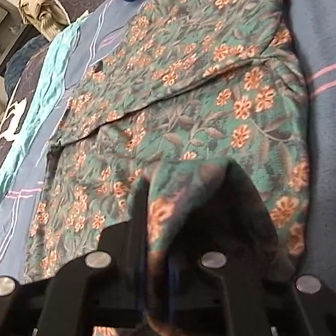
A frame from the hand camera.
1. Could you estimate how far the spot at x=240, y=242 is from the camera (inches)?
Roughly 4.7 inches.
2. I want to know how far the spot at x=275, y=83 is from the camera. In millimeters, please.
Roughly 197 millimeters.
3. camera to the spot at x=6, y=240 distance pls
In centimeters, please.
Roughly 55.5 centimeters.
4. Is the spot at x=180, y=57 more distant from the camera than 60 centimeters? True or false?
False.
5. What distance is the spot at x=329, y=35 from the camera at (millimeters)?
Roughly 176 millimeters.
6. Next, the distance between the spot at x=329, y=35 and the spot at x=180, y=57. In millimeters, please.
Roughly 182 millimeters.
